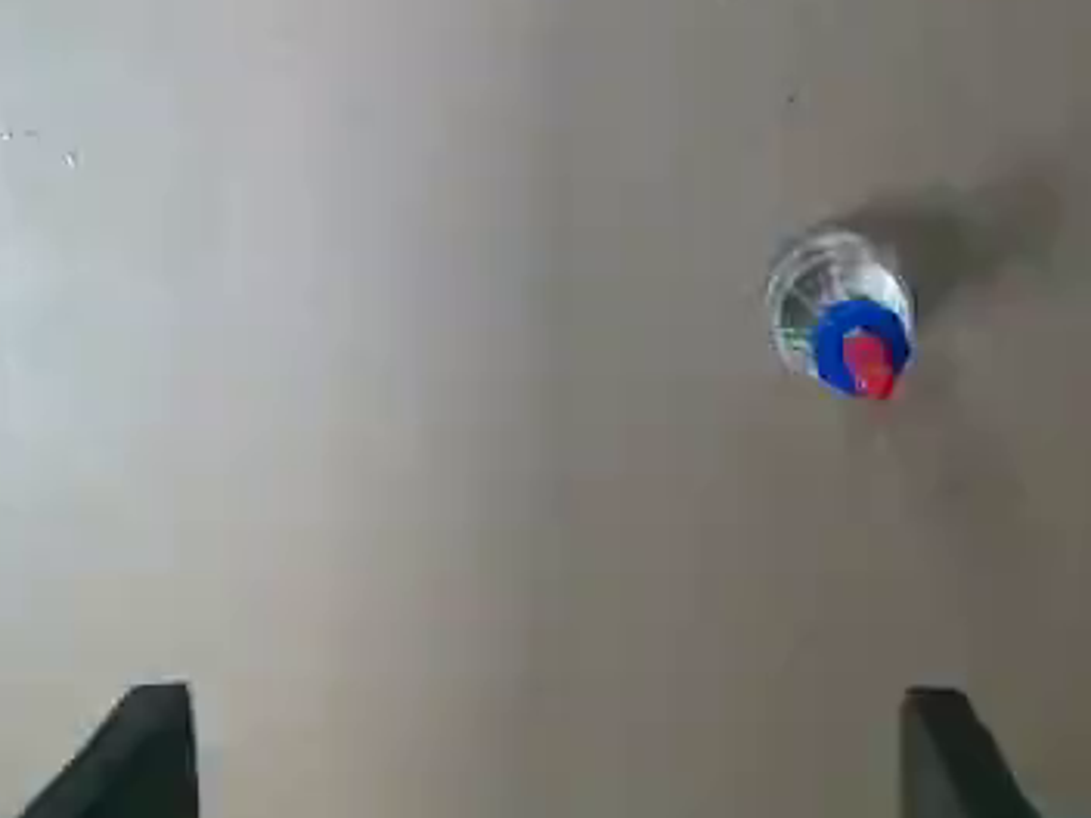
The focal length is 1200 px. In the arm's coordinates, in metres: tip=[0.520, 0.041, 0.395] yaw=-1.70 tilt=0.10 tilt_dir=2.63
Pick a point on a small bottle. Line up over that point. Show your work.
Small bottle: pixel (838, 299)
Spot straight below the gripper: (641, 219)
Offset right in the picture ~ 0.077 m
Offset up in the picture ~ -0.017 m
Picture right, in the arm's axes = (cos(yaw), sin(yaw)) = (cos(-1.70), sin(-1.70)) = (-0.129, -0.992)
Picture up, in the arm's axes = (-sin(yaw), cos(yaw)) = (0.992, -0.129)
Move = offset right * picture right + offset up * picture up = 0.077 * (-0.129, -0.992) + (-0.017) * (0.992, -0.129) = (-0.027, -0.074) m
Goal = tip + move = (0.520, 0.041) + (-0.027, -0.074) = (0.493, -0.033) m
Distance to move = sqrt((-0.027)**2 + (-0.074)**2) = 0.079 m
Lined up to begin with (within 0.02 m)? 0.079 >= 0.02, so no
